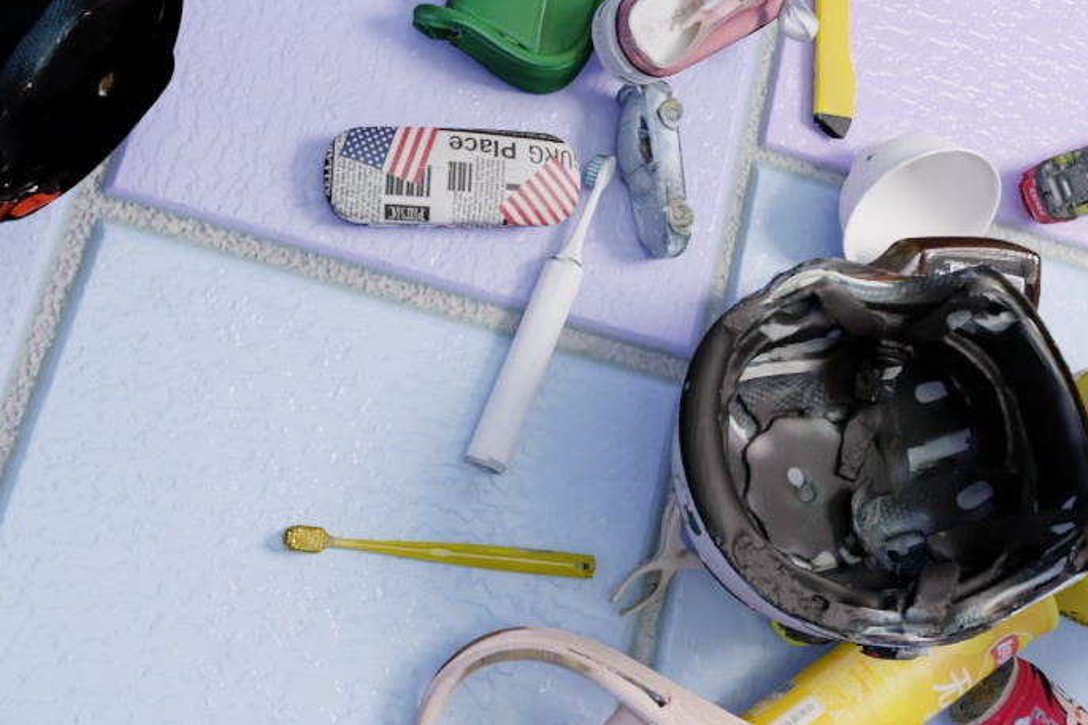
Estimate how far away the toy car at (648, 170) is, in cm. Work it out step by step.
Opposite edges: (643, 84), (660, 259)
True size across the line of sight ≈ 11.6 cm
Size in pixels = √((660 - 643)² + (259 - 84)²) = 176 px
Focal length ≈ 1460 px
Distance from the camera = focal length · true size / size in pixels = 1460 · 11.6 / 176 = 96.2 cm
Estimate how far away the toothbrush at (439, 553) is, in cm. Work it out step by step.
Opposite edges: (281, 537), (596, 567)
True size across the line of sight ≈ 18.9 cm
Size in pixels = √((596 - 281)² + (567 - 537)²) = 316 px
Distance from the camera = focal length · true size / size in pixels = 1460 · 18.9 / 316 = 87.3 cm
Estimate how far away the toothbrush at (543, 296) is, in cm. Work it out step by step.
Opposite edges: (612, 157), (483, 467)
True size across the line of sight ≈ 21.4 cm
Size in pixels = √((612 - 483)² + (467 - 157)²) = 336 px
Distance from the camera = focal length · true size / size in pixels = 1460 · 21.4 / 336 = 93.0 cm
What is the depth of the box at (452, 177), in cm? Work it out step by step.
Opposite edges: (324, 175), (581, 178)
True size across the line of sight ≈ 16.3 cm
Size in pixels = √((581 - 324)² + (178 - 175)²) = 257 px
Distance from the camera = focal length · true size / size in pixels = 1460 · 16.3 / 257 = 92.6 cm
